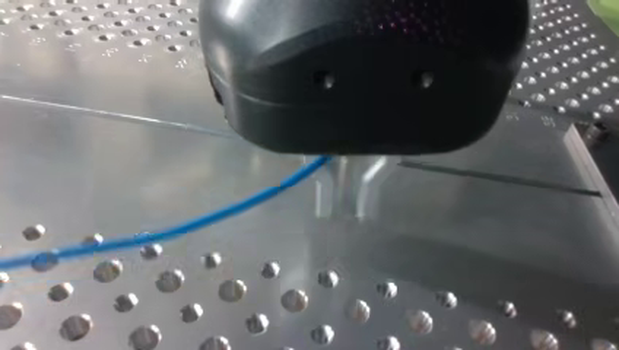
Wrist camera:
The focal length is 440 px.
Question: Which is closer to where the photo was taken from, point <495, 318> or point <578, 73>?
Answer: point <495, 318>

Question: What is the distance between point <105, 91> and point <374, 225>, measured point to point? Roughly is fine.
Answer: 6 inches

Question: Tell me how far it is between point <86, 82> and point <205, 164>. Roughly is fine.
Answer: 3 inches

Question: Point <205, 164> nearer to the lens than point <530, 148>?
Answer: yep

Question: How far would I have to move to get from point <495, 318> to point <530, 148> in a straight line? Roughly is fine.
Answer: 4 inches

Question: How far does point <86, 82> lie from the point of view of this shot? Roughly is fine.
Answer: 9 inches

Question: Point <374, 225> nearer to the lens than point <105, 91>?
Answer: yep

